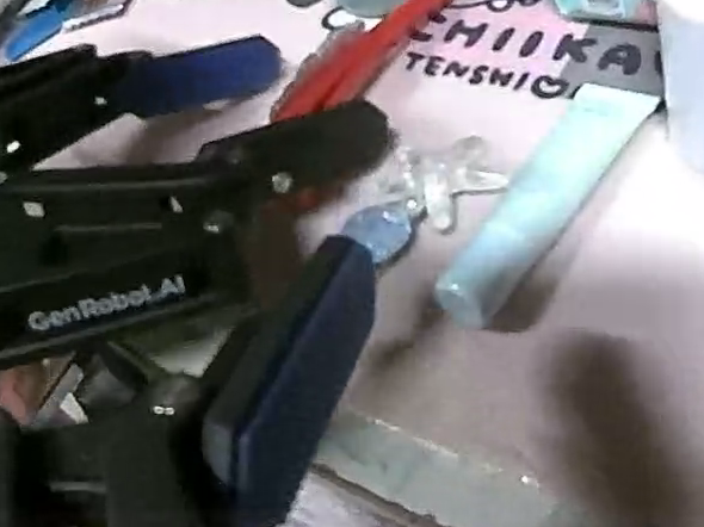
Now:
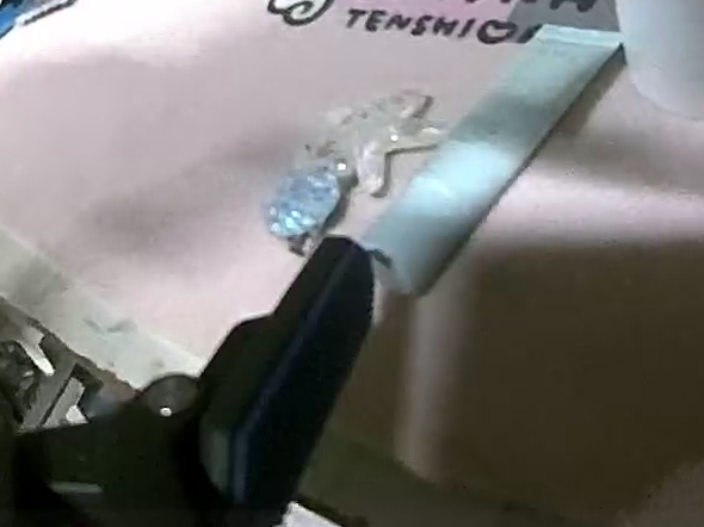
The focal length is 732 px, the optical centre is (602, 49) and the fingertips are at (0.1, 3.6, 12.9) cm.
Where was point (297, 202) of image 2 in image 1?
[371, 233]
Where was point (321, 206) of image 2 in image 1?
[394, 240]
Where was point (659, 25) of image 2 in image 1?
[702, 101]
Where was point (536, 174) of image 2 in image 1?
[586, 222]
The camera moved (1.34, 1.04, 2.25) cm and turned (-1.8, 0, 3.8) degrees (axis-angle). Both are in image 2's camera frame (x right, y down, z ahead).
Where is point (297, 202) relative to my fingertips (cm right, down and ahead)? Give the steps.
Same point in image 1: (371, 233)
Lens distortion: too large to triangulate
Depth: about 15.4 cm
Right of the camera: about -7.0 cm
Down from the camera: about 3.5 cm
Offset = (right, down, depth) - fingertips = (-7.0, 3.5, 15.4) - (0.1, 3.6, 12.9) = (-7.1, -0.1, 2.5) cm
Between the fingers? no
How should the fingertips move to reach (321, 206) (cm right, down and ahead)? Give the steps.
Same point in image 1: (394, 240)
Lens distortion: too large to triangulate
Depth: about 15.1 cm
Right of the camera: about -6.2 cm
Down from the camera: about 3.5 cm
Offset = (right, down, depth) - fingertips = (-6.2, 3.5, 15.1) - (0.1, 3.6, 12.9) = (-6.3, -0.1, 2.2) cm
Between the fingers? no
